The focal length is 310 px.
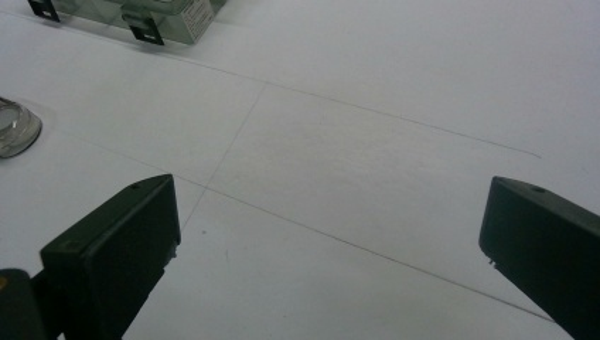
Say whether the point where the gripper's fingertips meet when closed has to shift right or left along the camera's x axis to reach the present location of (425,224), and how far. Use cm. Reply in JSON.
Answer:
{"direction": "right", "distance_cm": 6.5}

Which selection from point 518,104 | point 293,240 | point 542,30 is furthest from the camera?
point 542,30

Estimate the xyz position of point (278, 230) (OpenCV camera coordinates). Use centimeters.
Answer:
(-1.3, 3.6, 18.5)

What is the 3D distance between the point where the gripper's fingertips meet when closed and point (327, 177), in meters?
0.086

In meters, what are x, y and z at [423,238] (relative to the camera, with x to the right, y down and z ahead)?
(0.071, 0.040, 0.176)

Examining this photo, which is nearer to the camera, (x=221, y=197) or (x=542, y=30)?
(x=221, y=197)

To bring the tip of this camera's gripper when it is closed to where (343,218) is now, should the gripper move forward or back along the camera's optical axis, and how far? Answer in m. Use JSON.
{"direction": "forward", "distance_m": 0.072}

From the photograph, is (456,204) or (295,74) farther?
(295,74)

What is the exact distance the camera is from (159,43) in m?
0.258

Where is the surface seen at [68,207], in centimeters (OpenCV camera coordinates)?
(-15.5, 2.5, 20.5)

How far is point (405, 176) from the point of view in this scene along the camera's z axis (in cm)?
19.3

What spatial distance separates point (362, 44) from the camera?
9.68 inches

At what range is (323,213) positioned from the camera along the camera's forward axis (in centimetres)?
18.7

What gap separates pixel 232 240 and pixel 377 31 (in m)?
0.198

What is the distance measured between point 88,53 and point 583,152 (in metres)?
0.384

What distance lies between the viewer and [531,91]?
21.3cm

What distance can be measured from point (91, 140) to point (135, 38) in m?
0.106

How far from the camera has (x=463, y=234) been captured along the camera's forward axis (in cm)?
17.5

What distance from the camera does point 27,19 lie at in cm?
30.0

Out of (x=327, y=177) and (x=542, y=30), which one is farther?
(x=542, y=30)

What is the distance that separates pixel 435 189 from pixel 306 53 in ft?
0.471

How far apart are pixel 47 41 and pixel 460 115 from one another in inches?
14.18

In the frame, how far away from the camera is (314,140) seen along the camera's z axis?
210mm

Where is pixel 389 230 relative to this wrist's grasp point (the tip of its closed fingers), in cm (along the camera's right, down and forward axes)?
(4.4, 2.9, 6.7)

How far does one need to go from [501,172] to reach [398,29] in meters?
0.139

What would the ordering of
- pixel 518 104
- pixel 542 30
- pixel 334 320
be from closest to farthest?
pixel 334 320
pixel 518 104
pixel 542 30

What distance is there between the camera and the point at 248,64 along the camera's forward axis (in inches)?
9.71
